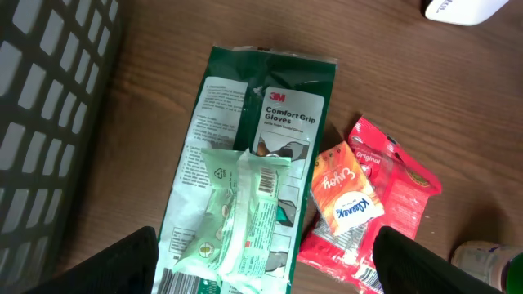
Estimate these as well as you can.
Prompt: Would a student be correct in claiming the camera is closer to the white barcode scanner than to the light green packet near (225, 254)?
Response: No

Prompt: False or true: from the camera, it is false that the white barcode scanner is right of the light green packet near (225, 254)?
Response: False

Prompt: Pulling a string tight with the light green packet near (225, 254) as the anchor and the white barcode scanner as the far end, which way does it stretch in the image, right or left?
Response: Right

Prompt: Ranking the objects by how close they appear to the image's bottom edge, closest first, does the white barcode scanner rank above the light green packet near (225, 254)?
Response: No

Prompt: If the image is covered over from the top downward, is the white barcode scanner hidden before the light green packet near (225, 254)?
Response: Yes

